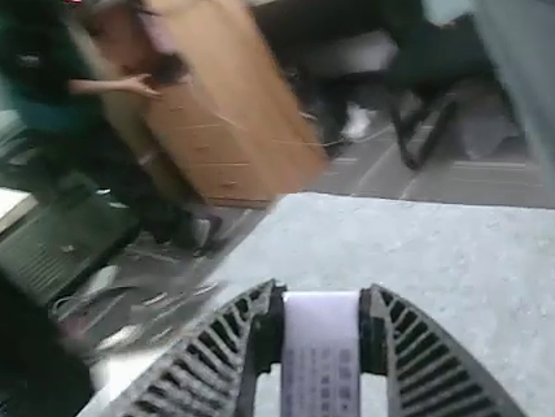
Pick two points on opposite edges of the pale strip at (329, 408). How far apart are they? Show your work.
Physical span ≈ 1.6 cm
Opposite edges: (279, 408), (359, 408)
Span in the image = 359 - 279 = 80 px
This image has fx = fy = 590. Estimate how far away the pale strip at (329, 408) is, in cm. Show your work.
Distance from the camera = focal length · physical span / span in the image = 590 · 1.6 / 80 = 11.8 cm
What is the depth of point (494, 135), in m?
1.87
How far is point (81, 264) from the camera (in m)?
2.53
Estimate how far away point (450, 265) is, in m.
0.56
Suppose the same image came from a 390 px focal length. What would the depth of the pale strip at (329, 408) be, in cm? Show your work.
Distance from the camera = focal length · physical span / span in the image = 390 · 1.6 / 80 = 7.8 cm
